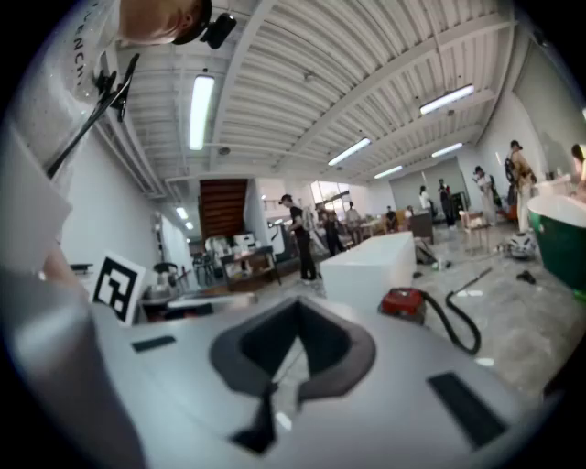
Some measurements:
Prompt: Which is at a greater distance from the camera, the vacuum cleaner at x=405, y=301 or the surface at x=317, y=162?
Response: The surface at x=317, y=162 is further.

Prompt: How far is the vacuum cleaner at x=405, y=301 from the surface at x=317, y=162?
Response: About 13.9 feet.

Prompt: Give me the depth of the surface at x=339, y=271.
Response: Roughly 4.3 feet from the viewpoint.

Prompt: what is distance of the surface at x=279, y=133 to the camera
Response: It's roughly 8.0 feet from the lens.

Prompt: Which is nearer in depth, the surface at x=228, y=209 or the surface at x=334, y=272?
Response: Pretty sure it's the surface at x=334, y=272.

